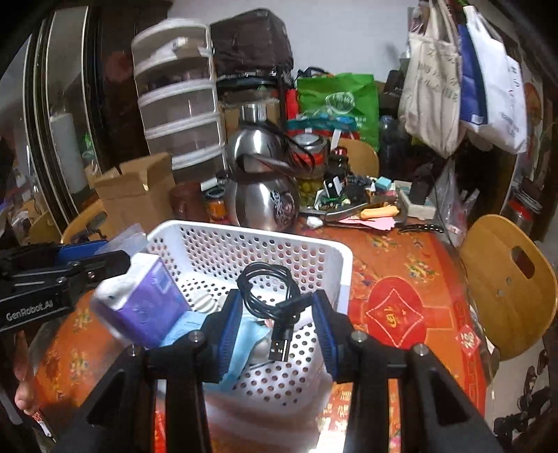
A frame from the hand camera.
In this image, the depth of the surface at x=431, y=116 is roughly 45 cm.
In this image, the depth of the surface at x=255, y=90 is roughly 72 cm.
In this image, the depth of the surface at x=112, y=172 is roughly 47 cm.
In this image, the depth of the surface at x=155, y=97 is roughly 39 cm.
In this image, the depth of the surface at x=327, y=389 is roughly 12 cm.
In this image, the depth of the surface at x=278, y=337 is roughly 13 cm.
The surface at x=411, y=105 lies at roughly 48 cm from the camera.
